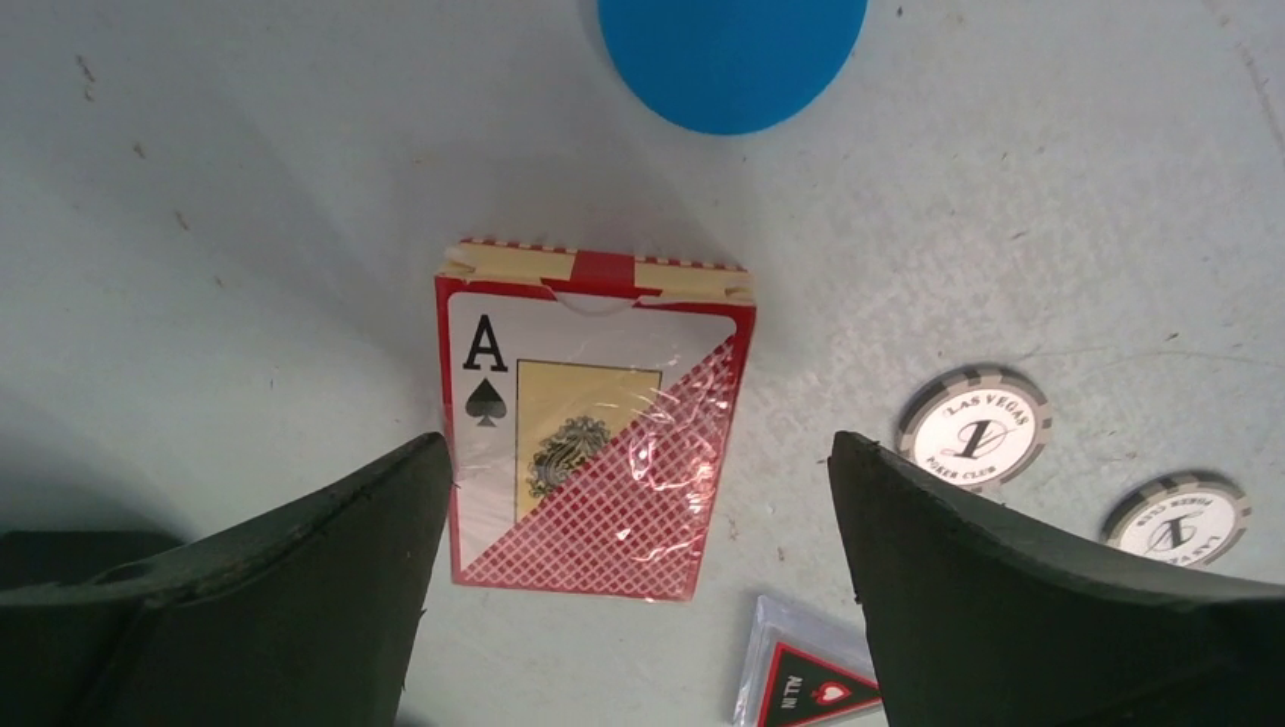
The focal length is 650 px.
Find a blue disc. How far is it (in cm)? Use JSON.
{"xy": [725, 61], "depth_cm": 12.5}
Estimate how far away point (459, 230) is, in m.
0.145
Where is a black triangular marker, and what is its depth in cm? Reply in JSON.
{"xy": [814, 689], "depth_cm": 21.6}
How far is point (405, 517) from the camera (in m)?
0.120
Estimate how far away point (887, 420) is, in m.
0.172
